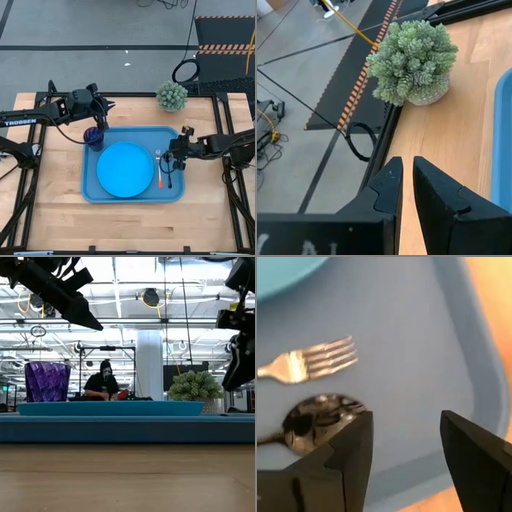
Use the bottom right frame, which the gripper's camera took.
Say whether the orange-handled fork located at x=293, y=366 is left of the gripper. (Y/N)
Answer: Y
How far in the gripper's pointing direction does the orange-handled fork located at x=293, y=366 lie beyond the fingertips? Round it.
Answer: 2 in
